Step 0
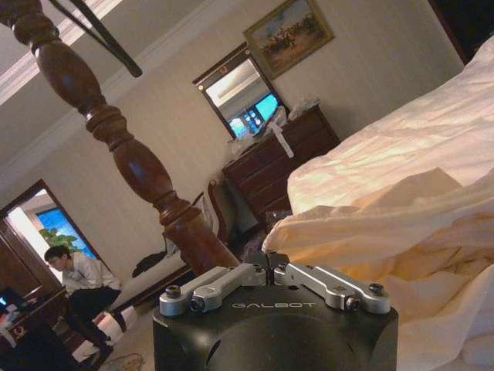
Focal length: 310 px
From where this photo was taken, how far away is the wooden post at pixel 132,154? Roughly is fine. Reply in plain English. From the lens, the wooden post at pixel 132,154 is about 60cm away.
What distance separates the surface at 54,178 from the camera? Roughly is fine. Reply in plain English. The z-distance from the camera to the surface at 54,178 is 399cm.
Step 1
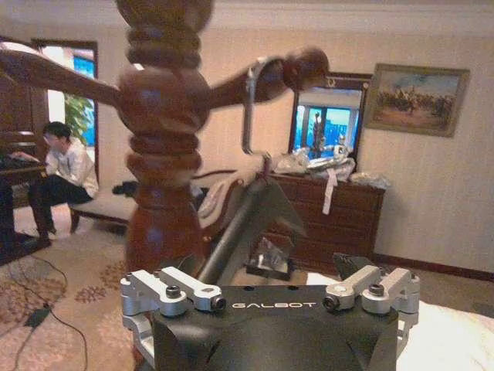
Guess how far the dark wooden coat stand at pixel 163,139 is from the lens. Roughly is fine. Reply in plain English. From where the picture was taken, the dark wooden coat stand at pixel 163,139 is about 27cm away.
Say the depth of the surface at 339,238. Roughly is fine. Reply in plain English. Along the camera's viewing axis, the surface at 339,238 is 285cm out.
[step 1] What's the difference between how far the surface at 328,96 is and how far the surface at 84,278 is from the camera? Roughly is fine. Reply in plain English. With the surface at 84,278 set to zero depth, the surface at 328,96 sits at 65cm.
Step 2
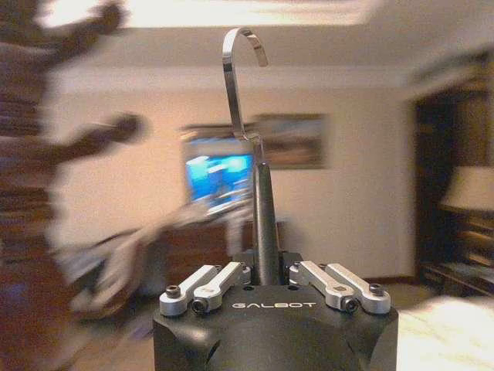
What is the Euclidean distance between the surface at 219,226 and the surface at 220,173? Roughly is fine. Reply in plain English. The segment joining the surface at 219,226 and the surface at 220,173 has a length of 63cm.
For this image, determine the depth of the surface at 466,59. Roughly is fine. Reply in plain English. The surface at 466,59 appears at a camera distance of 260cm.
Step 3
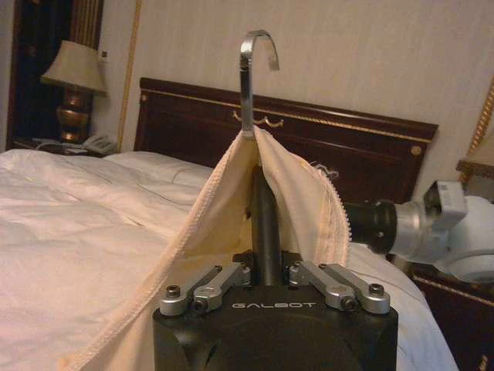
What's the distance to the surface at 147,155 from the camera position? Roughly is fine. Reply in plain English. In camera coordinates, the surface at 147,155 has a depth of 202cm.
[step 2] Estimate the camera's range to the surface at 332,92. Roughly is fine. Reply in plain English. Looking through the camera, the surface at 332,92 is about 335cm away.
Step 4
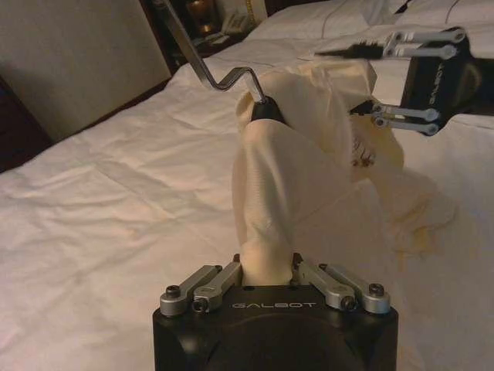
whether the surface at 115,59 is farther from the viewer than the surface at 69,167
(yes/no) Yes.
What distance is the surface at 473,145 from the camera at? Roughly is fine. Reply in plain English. The photo places the surface at 473,145 at a depth of 65cm.
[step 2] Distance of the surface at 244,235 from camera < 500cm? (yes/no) Yes.
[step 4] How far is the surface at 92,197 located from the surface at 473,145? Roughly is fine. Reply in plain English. In the real scene, the surface at 92,197 and the surface at 473,145 are separated by 100cm, point to point.
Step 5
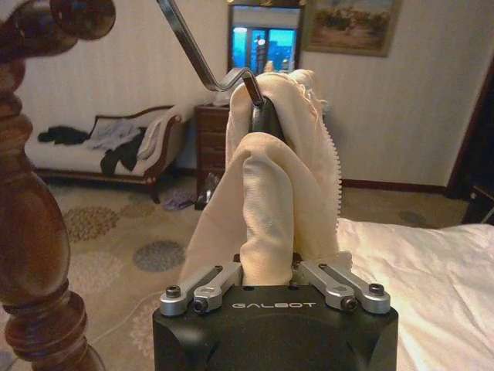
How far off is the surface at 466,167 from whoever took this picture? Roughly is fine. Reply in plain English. The surface at 466,167 lies at roughly 321cm from the camera.
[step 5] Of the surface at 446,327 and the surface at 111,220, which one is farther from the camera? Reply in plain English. Looking at the surface at 111,220 and the surface at 446,327, the one further back is the surface at 111,220.
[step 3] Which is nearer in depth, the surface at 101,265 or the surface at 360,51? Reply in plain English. Of the surface at 101,265 and the surface at 360,51, the lower depth value goes to the surface at 101,265.
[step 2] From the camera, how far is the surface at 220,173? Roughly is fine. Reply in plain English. The camera is separated from the surface at 220,173 by 324cm.
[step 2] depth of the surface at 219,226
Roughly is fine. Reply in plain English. From where the picture was taken, the surface at 219,226 is about 287cm away.
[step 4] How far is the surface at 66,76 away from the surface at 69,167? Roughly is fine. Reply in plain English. The surface at 66,76 and the surface at 69,167 are 238cm apart.
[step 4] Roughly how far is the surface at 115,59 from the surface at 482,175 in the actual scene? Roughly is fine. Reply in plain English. The distance from the surface at 115,59 to the surface at 482,175 is 354cm.
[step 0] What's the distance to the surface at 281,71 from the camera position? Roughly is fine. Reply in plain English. Along the camera's viewing axis, the surface at 281,71 is 347cm out.
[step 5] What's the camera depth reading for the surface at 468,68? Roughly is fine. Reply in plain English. The distance between the camera and the surface at 468,68 comes out to 297cm.
